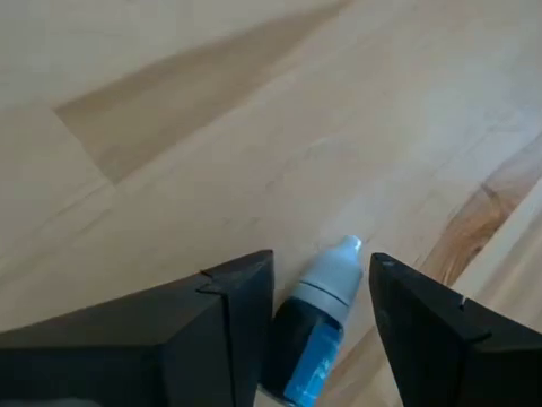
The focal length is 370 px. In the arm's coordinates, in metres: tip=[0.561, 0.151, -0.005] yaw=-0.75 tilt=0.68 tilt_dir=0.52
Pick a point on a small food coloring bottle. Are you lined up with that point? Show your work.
Small food coloring bottle: at (312, 322)
Where the gripper would land if it went straight down: (326, 265)
Offset right in the picture ~ -0.009 m
Offset up in the picture ~ -0.017 m
Picture right, in the arm's axes = (cos(yaw), sin(yaw)) = (cos(-0.75), sin(-0.75)) = (0.732, -0.682)
Picture up, in the arm's axes = (-sin(yaw), cos(yaw)) = (0.682, 0.732)
Move = offset right * picture right + offset up * picture up = -0.009 * (0.732, -0.682) + (-0.017) * (0.682, 0.732) = (-0.018, -0.006) m
Goal = tip + move = (0.561, 0.151) + (-0.018, -0.006) = (0.543, 0.145) m
Length of the move = sqrt((-0.018)**2 + (-0.006)**2) = 0.019 m
Lined up (within 0.02 m)? 0.019 < 0.02, so yes
